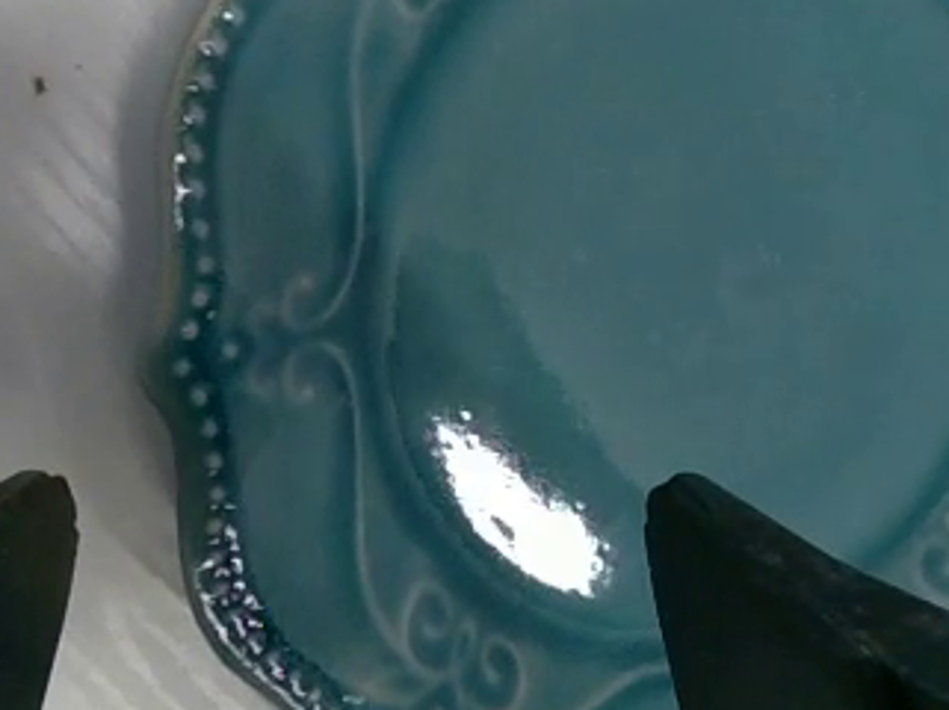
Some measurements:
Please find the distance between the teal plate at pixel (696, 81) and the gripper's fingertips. 8.6 centimeters.
